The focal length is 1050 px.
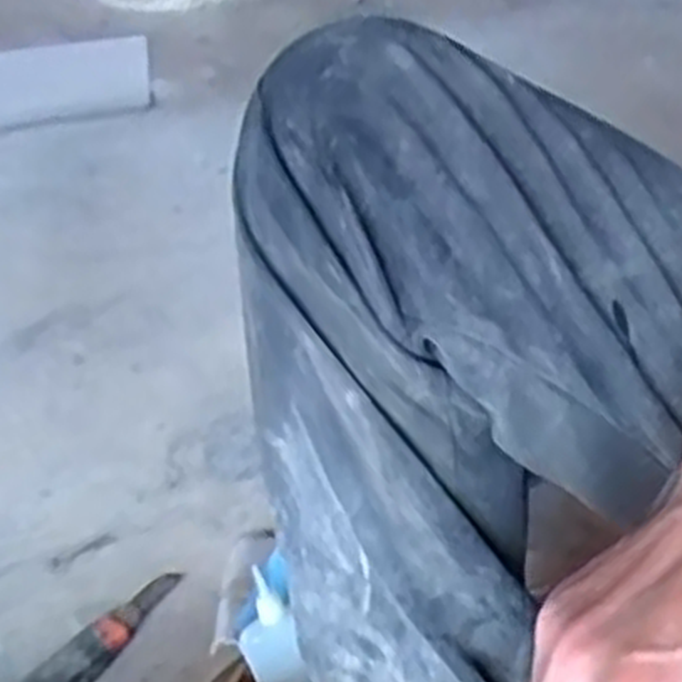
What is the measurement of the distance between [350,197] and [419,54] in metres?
0.064

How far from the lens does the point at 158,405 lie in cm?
95.4

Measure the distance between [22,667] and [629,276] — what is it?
0.542 m

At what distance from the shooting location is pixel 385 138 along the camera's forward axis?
412mm

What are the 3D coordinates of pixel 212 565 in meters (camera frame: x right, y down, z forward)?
(-0.096, 0.171, 0.802)

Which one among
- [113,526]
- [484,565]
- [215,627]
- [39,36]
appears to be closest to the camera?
[484,565]

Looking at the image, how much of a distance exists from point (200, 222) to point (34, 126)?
0.330m

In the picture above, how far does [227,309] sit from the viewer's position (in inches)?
40.89

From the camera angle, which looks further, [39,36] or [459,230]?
[39,36]

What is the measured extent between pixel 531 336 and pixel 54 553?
0.553 metres

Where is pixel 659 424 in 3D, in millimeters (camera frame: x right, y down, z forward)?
(121, 31, 385)

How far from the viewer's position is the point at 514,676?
485 millimetres

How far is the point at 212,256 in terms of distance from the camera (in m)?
1.086

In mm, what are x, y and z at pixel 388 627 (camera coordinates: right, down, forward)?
(23, 138, 496)

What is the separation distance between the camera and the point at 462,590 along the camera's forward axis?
0.468m

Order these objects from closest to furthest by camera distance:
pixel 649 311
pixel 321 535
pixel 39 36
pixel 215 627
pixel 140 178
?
pixel 649 311
pixel 321 535
pixel 215 627
pixel 140 178
pixel 39 36

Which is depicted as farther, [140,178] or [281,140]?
[140,178]

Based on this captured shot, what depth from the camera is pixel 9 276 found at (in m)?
1.113

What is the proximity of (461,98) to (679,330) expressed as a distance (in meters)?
0.125

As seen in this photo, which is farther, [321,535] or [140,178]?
[140,178]

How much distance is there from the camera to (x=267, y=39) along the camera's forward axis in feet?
5.194

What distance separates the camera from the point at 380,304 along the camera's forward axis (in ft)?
1.401

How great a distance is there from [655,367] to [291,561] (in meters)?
0.219
